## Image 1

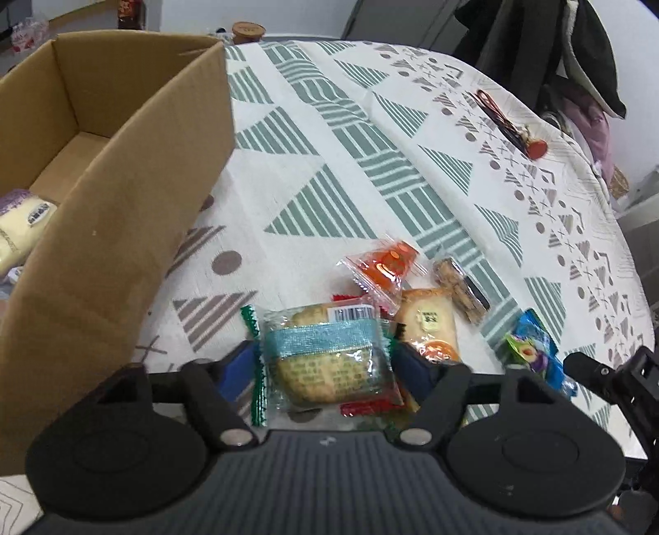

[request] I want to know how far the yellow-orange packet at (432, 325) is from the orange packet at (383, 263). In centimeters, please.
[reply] 4.6 cm
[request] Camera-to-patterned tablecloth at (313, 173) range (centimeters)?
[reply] 22.2 cm
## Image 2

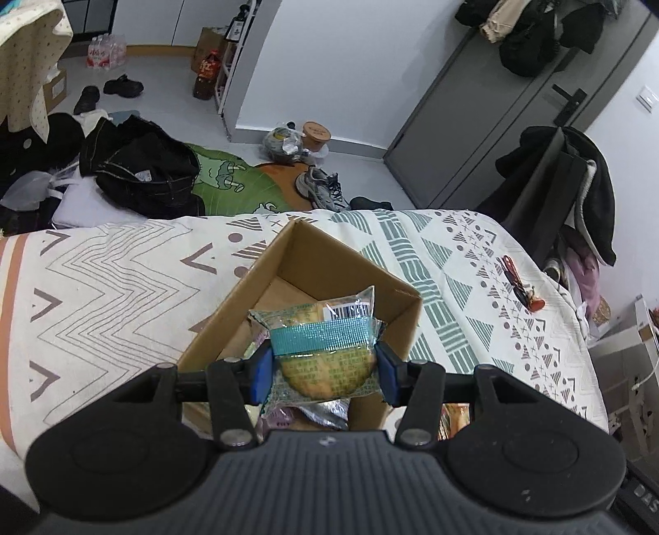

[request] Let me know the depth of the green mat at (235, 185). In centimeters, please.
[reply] 105.6 cm
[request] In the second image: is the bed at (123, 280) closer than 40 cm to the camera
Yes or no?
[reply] Yes
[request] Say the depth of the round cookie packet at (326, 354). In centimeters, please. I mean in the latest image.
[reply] 12.9 cm
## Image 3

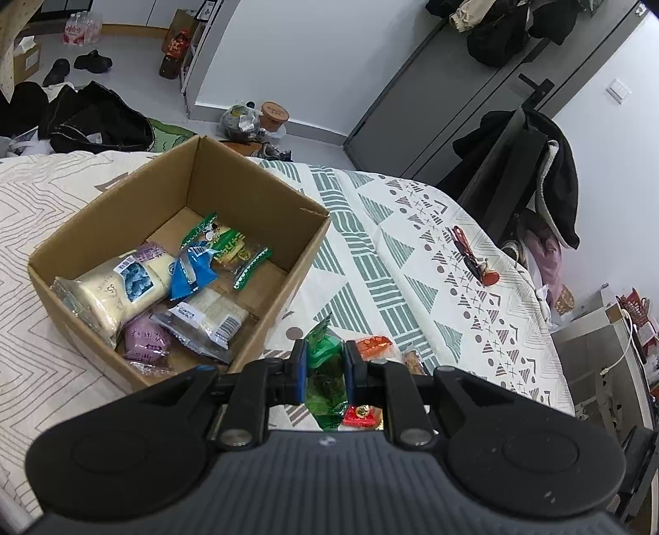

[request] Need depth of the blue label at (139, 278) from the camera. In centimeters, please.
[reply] 19.6 cm
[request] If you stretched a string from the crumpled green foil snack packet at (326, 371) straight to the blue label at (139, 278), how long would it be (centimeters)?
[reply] 15.7 cm
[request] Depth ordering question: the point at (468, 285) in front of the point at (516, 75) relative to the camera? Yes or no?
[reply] Yes
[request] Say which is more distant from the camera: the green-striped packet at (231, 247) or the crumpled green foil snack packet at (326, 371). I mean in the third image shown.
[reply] The green-striped packet
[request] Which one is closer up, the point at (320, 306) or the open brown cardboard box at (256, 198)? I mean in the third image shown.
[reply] The open brown cardboard box at (256, 198)
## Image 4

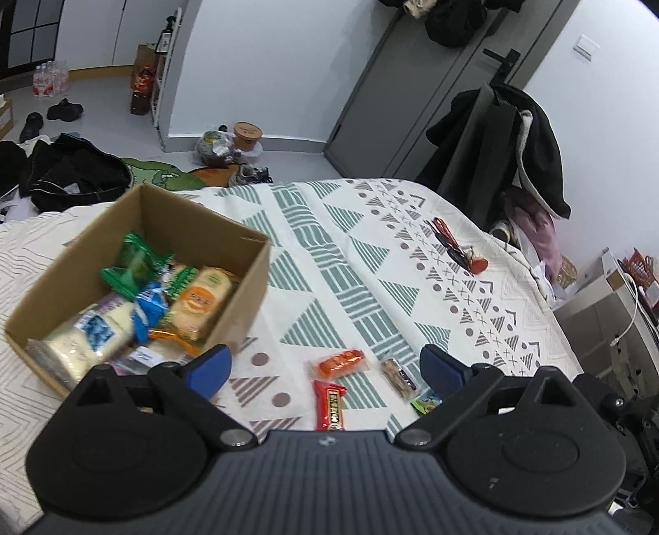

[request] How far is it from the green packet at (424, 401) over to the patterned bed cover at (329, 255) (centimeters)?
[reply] 23.3 cm
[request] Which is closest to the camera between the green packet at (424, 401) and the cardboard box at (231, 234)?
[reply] The cardboard box
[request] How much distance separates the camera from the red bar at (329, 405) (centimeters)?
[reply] 27.5 cm
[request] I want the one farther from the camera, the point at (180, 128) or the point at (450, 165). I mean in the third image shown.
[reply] The point at (450, 165)
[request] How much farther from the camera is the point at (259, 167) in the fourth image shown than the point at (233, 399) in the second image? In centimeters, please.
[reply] 127.1 cm
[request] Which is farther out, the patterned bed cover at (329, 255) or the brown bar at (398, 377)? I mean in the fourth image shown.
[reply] The patterned bed cover
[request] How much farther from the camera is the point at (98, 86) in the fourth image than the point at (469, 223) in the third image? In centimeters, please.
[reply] 61.6 cm
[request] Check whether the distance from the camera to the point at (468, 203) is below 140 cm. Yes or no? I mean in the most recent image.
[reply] Yes
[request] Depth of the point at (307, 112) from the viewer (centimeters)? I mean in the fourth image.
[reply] 141.7 cm
